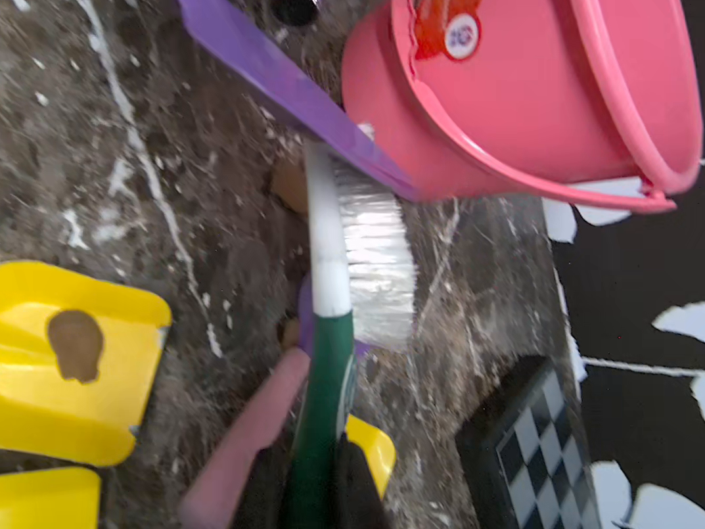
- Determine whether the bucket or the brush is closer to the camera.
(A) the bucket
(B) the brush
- (B)
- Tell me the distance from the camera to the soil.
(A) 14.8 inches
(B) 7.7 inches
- (B)
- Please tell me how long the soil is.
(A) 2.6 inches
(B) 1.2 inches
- (B)
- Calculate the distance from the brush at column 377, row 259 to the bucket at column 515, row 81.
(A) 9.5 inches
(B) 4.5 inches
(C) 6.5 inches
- (C)
